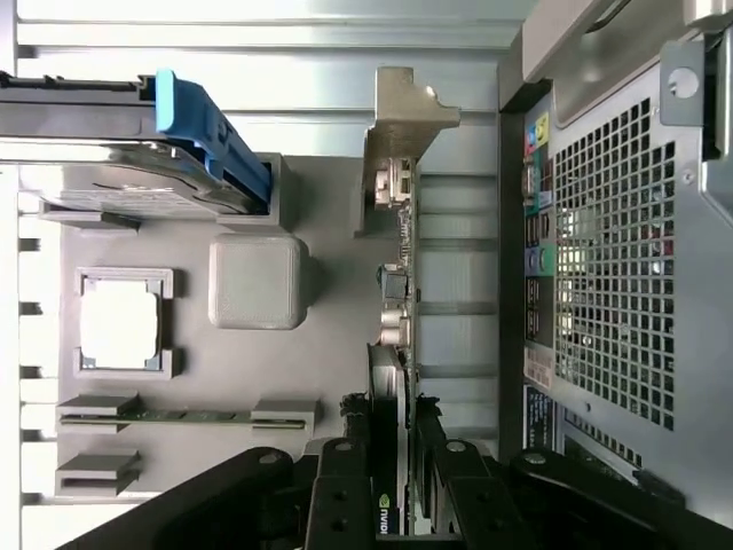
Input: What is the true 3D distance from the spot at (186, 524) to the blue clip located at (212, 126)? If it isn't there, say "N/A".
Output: 4.2 in
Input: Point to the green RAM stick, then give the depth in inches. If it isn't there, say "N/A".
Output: (184, 416), 10.2 in
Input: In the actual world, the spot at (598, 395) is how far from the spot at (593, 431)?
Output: 0.9 in
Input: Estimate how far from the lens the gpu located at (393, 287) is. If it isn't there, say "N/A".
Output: 6.1 in
